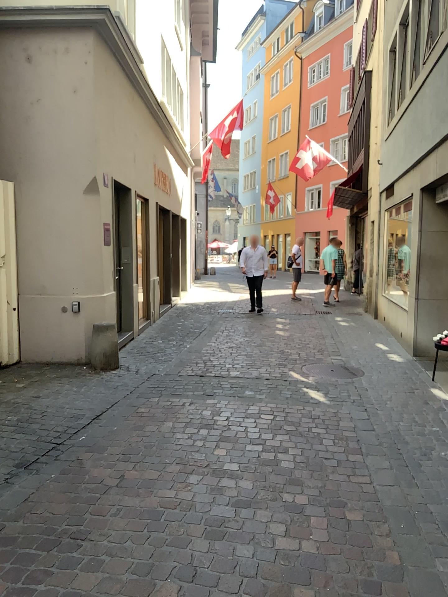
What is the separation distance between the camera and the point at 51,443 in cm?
363

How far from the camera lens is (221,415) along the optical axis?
14.0 ft

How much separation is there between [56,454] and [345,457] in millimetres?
1983

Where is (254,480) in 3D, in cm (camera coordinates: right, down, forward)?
(18, 112, 305)

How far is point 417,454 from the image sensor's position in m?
3.51

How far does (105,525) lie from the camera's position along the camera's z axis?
254 centimetres

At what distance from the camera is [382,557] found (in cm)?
233

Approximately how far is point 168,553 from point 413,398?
3221 mm

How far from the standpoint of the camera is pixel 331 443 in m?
3.68

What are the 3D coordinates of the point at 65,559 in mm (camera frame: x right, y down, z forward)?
(-719, 1185, 2256)

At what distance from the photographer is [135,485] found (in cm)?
297

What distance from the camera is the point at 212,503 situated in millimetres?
2754

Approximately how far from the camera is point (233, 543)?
2.39 metres

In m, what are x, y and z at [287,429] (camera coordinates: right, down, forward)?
(0.49, 1.04, 3.95)

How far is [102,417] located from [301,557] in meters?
2.32
